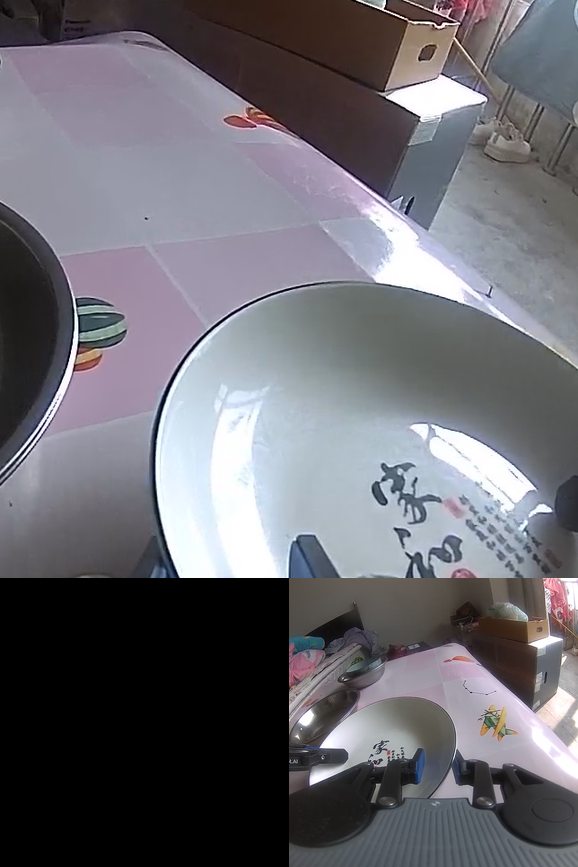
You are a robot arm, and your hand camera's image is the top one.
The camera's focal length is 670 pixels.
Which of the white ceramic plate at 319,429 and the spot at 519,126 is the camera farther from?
The spot at 519,126.
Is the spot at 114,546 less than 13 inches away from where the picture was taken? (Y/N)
Y.
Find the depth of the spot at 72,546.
6.7 inches.
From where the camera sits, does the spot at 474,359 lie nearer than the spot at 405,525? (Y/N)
N.
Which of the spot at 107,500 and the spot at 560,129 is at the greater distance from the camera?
The spot at 560,129.
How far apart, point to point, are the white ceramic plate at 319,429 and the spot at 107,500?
2.7 inches.
